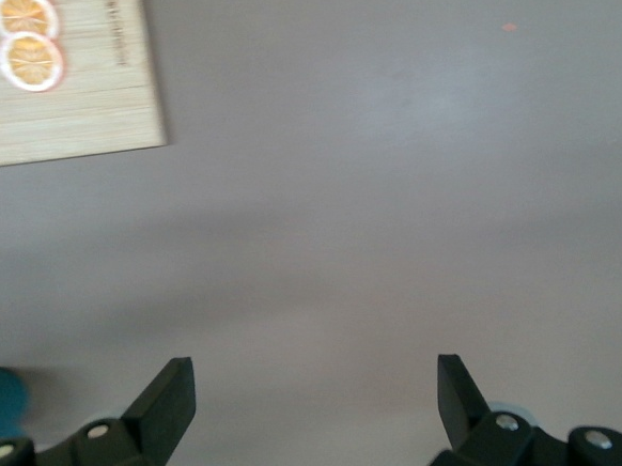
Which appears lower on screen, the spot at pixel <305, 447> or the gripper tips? The spot at pixel <305, 447> is lower in the picture.
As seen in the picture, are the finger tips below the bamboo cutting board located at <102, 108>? Yes.
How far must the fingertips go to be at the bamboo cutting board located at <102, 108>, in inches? 16.0 inches, roughly.
